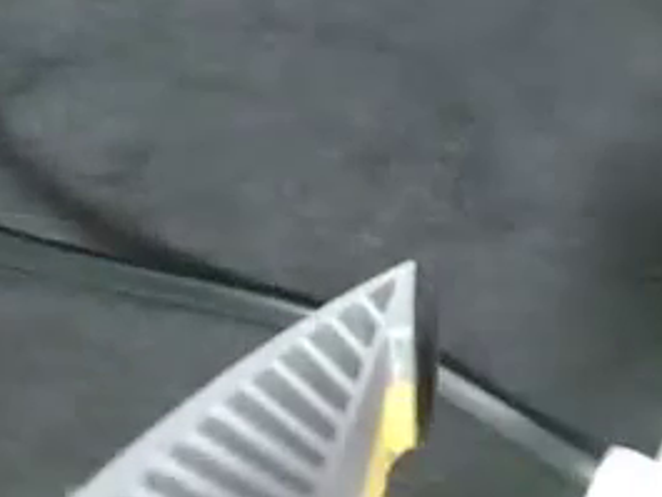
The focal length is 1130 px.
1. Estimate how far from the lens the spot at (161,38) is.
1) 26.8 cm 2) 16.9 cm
2
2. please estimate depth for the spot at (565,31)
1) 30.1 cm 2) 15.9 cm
2
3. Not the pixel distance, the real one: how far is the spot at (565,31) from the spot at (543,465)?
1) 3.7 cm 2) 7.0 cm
2
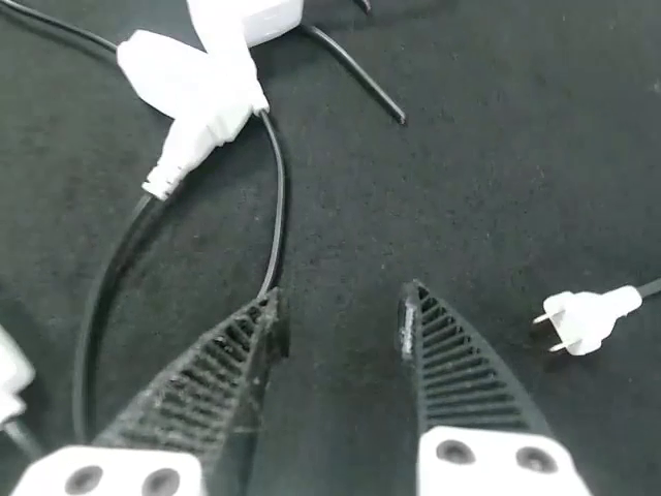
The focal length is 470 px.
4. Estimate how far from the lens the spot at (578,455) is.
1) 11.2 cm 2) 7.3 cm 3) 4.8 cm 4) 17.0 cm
4
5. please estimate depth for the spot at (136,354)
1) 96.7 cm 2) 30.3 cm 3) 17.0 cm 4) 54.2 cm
3
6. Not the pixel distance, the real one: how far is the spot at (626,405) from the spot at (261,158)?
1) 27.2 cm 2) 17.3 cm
2
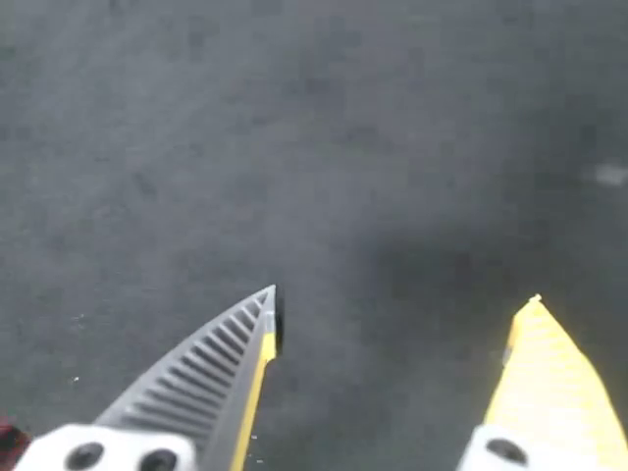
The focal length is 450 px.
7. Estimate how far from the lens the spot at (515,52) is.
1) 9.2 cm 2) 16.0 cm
2
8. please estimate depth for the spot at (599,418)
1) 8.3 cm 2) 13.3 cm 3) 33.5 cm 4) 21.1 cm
1
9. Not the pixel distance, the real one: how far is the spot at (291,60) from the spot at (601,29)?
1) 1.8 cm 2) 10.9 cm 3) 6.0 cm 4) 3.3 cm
2
